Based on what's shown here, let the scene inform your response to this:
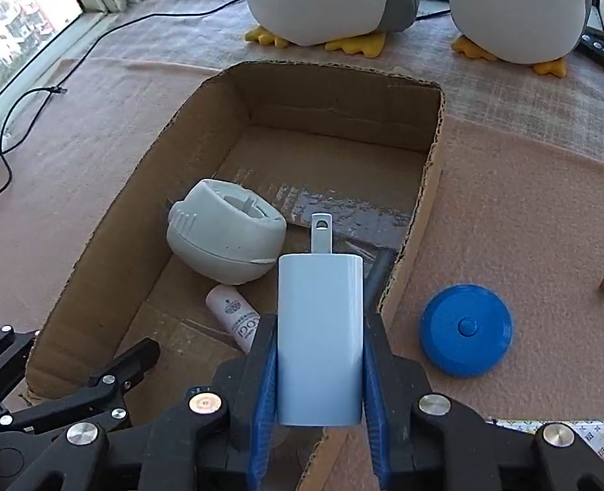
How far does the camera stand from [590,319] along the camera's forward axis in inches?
7.42

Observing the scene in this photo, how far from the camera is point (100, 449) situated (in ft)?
0.21

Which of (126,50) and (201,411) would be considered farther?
(126,50)

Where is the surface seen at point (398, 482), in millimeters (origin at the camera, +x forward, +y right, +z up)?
(67, 18, -45)

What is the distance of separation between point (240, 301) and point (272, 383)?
13.3cm

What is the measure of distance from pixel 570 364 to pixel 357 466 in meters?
0.13

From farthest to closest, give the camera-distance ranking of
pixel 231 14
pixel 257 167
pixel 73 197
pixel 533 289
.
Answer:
pixel 231 14
pixel 73 197
pixel 257 167
pixel 533 289

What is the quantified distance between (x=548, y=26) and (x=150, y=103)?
378mm

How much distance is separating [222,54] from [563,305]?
0.39 metres

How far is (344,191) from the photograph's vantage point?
26.5 centimetres

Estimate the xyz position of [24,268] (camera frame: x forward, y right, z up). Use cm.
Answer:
(32.1, -26.1, -2.6)

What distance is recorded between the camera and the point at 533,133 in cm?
25.9

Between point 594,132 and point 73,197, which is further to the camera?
point 73,197

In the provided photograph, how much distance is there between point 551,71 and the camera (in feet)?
0.91

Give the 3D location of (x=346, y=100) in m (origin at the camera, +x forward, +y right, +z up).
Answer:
(0.259, 0.029, 0.096)

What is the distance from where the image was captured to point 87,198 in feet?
1.11

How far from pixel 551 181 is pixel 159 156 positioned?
0.26 metres

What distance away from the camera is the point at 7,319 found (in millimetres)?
297

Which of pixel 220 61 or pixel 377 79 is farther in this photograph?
pixel 220 61

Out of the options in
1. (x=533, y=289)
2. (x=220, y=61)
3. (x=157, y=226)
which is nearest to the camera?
(x=533, y=289)

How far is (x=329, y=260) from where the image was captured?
10.9 cm

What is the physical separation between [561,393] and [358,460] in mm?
114

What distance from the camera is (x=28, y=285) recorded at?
309 millimetres
